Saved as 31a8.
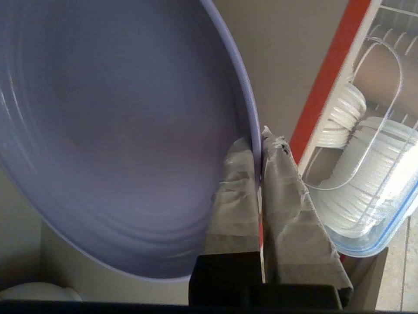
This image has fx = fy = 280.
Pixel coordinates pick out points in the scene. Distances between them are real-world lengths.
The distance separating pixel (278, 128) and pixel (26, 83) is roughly 14.7cm.
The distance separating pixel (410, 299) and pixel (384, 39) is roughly 55.9cm.
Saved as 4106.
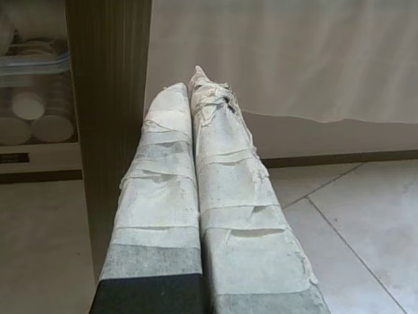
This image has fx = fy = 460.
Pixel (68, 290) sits 78.8cm from the camera.
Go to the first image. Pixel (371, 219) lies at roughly 30.8cm from the camera.
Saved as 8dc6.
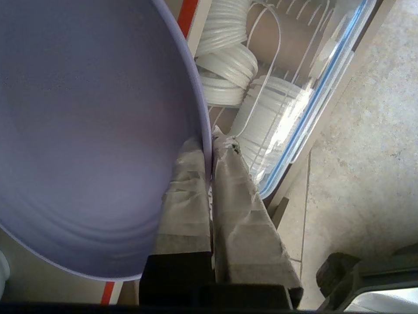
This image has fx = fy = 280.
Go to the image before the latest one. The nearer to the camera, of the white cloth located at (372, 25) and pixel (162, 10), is pixel (162, 10).
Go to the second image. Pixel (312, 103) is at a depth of 80.1cm.
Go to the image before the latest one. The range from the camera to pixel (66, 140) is 83.6cm.
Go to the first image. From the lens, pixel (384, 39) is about 30.4cm away.
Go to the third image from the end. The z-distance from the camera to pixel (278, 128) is 14.8cm.
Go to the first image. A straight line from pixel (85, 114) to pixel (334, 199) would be 29.3cm long.
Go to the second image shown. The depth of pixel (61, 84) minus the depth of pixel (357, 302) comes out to -15.5cm.
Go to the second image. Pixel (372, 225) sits 97.5cm from the camera.
